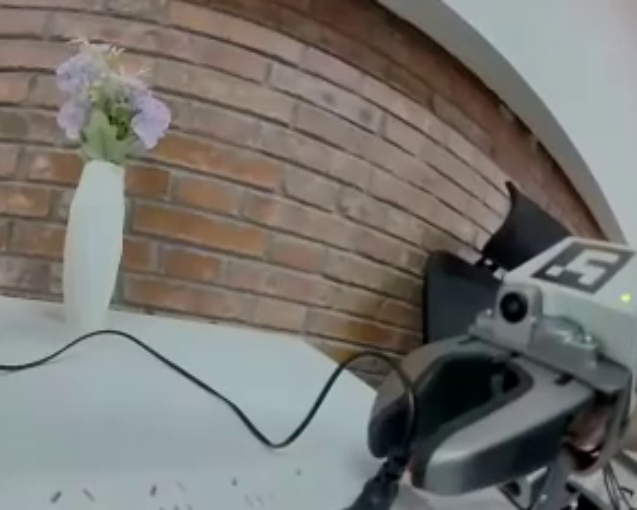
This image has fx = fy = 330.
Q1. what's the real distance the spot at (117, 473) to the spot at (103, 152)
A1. 36.7 centimetres.

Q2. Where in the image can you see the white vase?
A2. (97, 237)

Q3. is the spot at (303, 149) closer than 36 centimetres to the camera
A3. No.

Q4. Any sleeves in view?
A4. No.

